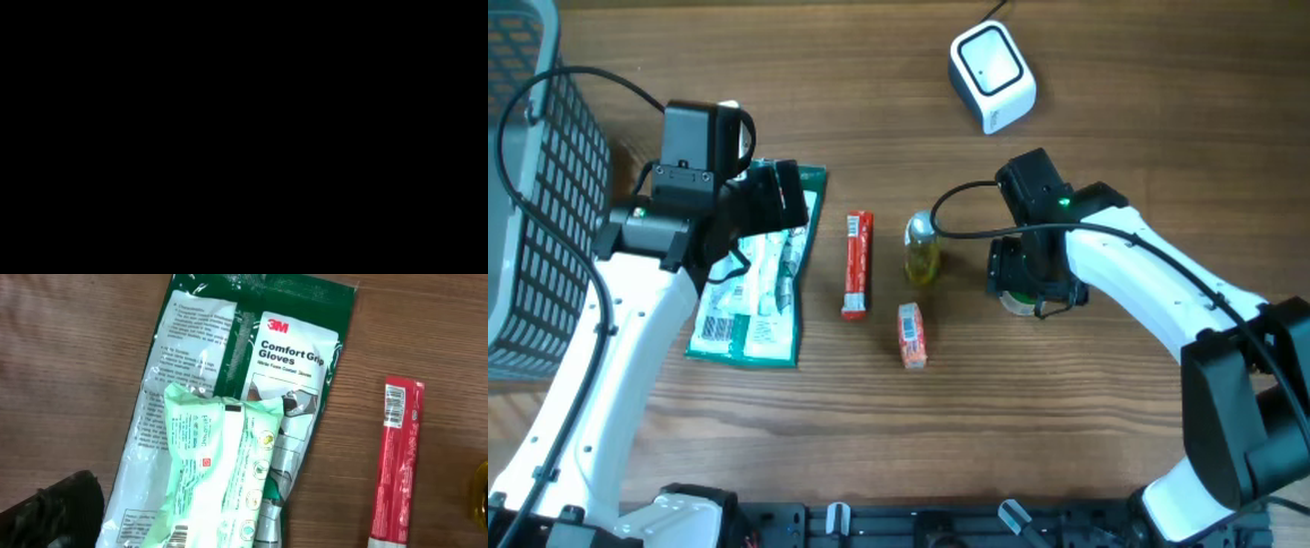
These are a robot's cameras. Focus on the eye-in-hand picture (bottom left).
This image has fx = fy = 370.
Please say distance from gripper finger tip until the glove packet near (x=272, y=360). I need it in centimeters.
Around 17.9 cm to the glove packet near (x=272, y=360).
